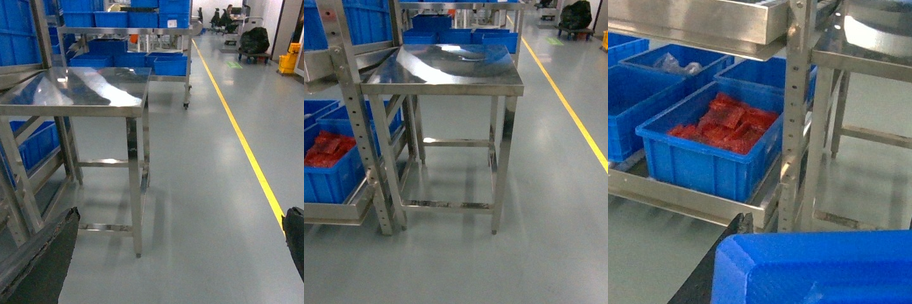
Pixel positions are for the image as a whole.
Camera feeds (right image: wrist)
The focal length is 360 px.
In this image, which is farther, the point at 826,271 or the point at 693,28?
the point at 693,28

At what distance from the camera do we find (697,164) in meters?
1.002

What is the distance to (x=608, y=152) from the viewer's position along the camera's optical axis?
3.797 feet

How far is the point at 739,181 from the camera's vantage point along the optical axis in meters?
0.982

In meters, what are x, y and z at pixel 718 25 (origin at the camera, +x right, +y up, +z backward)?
(-0.079, 0.240, -0.683)

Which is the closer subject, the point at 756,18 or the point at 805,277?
the point at 805,277

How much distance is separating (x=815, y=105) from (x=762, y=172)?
0.291 metres

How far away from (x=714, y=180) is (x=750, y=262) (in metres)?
0.953

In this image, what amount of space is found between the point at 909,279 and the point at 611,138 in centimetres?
116.2

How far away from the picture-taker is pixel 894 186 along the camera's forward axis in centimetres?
157.3

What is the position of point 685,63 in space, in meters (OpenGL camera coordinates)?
(-0.387, 0.467, -1.915)

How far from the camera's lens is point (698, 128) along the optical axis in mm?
1239

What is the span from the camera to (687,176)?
3.424ft

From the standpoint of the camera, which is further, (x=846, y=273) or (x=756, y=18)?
(x=756, y=18)

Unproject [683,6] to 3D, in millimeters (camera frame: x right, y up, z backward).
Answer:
(-143, 278, -690)

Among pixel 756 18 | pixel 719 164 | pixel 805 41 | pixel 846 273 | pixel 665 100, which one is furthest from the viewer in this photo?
pixel 665 100

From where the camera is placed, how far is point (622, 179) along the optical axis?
1.104 meters

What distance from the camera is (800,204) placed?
1229 millimetres

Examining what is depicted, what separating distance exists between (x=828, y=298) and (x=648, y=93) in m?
1.523

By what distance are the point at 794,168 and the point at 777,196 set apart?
12.0 centimetres

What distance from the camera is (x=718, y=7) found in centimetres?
66.7

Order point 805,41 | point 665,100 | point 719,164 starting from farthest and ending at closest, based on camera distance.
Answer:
point 665,100
point 719,164
point 805,41
